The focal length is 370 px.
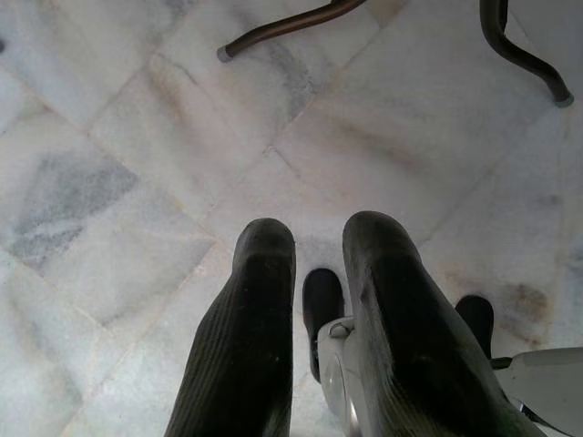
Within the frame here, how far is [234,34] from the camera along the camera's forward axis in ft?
2.201

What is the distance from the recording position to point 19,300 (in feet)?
2.144

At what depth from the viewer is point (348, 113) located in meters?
0.662

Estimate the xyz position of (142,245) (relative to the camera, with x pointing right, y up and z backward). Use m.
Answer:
(-0.268, -0.049, -0.655)

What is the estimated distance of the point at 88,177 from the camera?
663 mm

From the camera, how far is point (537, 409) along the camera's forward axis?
38.4 cm

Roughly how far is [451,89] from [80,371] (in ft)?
2.702

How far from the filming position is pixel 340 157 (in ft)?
2.159

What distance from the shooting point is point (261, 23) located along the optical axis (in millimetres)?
671

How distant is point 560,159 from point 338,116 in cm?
40.0

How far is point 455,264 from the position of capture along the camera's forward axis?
64.3 centimetres

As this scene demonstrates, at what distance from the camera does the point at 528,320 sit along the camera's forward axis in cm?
63.6

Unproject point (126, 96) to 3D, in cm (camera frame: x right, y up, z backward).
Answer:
(-30.5, 22.0, -67.0)

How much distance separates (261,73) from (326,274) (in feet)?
1.235

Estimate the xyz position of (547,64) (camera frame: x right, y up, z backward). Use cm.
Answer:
(41.0, 24.9, -59.5)

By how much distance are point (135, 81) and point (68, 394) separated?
567 millimetres

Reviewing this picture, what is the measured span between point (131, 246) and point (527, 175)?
0.711m

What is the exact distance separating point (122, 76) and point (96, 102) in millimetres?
68
